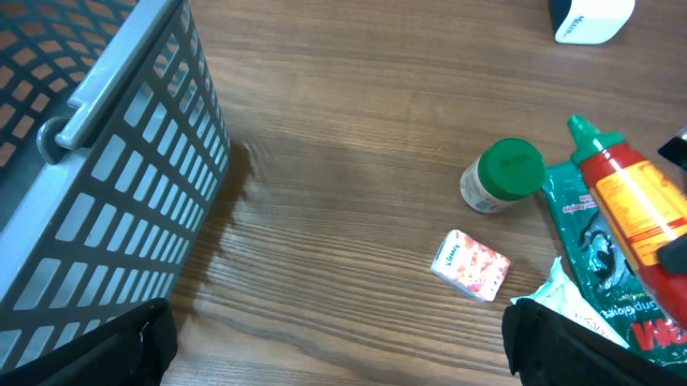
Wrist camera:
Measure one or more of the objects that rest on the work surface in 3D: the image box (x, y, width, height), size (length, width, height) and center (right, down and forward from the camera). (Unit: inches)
green lid jar: [461, 138, 84, 75], [2.7, 2.5, 3.3], [7.1, -0.5, 16.1] in

